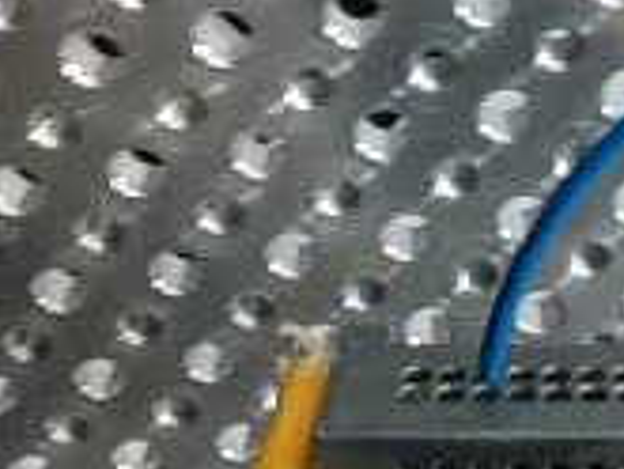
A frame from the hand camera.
Query: Checking: how far is the surface at (x=66, y=266) from my camera right now?
(A) 0.429 m
(B) 0.206 m
(C) 0.895 m
Result: (B) 0.206 m
Query: Is distance camera to the surface at (x=73, y=221) smaller than 0.1 m?
(A) Yes
(B) No
Result: (B) No
Query: What is the distance between the camera and the surface at (x=542, y=149)?
(A) 0.185 m
(B) 0.401 m
(C) 0.086 m
Result: (A) 0.185 m
Query: Would you say the surface at (x=277, y=296) lies more than 0.37 m from where the camera is?
(A) Yes
(B) No
Result: (B) No
Query: Nearer to camera: the surface at (x=100, y=364), or the surface at (x=618, y=39)?
(A) the surface at (x=618, y=39)
(B) the surface at (x=100, y=364)
Result: (A) the surface at (x=618, y=39)
Query: what's the real distance the surface at (x=542, y=149) to the surface at (x=73, y=221)
(A) 0.037 m
(B) 0.365 m
(C) 0.080 m
(D) 0.170 m
Result: (C) 0.080 m
Query: What's the depth to the surface at (x=588, y=5)?
(A) 0.080 m
(B) 0.171 m
Result: (B) 0.171 m
